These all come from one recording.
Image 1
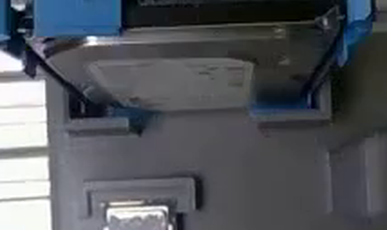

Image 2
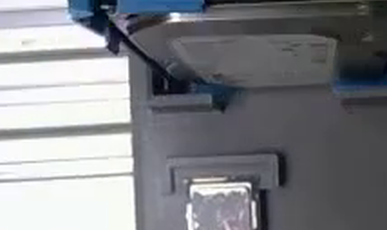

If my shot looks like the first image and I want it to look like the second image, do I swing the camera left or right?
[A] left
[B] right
[A] left
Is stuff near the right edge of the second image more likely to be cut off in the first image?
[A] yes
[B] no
[B] no
